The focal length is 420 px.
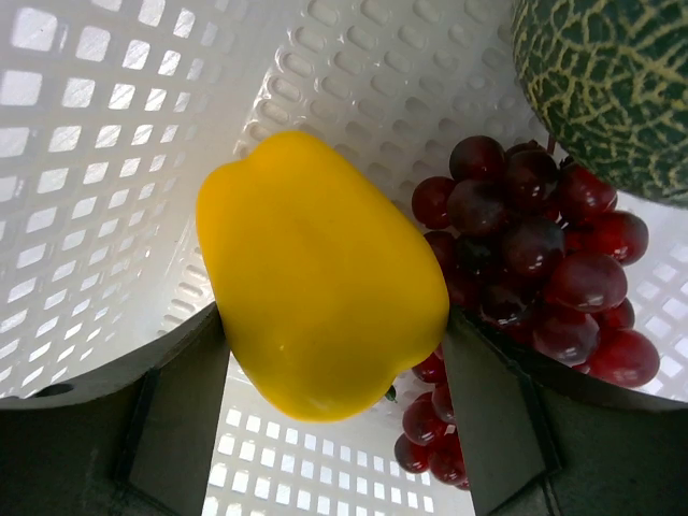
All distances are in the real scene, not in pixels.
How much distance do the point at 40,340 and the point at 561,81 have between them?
6.22 inches

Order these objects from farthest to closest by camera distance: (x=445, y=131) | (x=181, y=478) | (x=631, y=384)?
(x=445, y=131) > (x=631, y=384) > (x=181, y=478)

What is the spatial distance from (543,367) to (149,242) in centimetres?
14.1

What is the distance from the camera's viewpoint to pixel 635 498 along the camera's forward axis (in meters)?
0.056

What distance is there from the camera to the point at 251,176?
0.132m

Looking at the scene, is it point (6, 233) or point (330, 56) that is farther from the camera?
point (330, 56)

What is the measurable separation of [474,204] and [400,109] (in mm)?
51

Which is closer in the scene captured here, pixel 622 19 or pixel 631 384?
pixel 622 19

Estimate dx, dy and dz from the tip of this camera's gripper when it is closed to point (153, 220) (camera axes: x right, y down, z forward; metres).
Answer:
(-0.068, -0.034, 0.002)

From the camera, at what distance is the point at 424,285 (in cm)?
12.5

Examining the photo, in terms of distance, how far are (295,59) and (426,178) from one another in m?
0.069

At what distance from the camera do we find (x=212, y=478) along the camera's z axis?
7.02 inches

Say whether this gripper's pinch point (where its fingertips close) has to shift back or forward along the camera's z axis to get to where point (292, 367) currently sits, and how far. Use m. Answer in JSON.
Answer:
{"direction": "back", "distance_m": 0.032}

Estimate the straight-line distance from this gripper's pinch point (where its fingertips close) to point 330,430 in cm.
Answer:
10.4

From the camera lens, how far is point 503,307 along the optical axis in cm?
14.4

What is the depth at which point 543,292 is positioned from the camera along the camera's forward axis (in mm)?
138

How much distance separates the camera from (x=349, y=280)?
0.393ft

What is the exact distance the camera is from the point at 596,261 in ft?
0.411

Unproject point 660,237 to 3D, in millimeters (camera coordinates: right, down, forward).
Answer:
(144, -11, 190)

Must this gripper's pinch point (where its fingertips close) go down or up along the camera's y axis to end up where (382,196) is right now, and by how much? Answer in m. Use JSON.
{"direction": "up", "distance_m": 0.040}

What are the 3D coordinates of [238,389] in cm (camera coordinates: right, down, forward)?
(-5.5, 6.5, 21.4)

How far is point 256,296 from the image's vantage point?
12.1 centimetres

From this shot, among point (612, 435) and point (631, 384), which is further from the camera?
point (631, 384)

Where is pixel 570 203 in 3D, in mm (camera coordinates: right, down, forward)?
(78, -20, 144)

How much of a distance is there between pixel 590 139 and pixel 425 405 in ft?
0.454

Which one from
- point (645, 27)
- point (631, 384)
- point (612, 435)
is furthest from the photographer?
point (631, 384)

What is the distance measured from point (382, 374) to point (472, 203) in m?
0.065
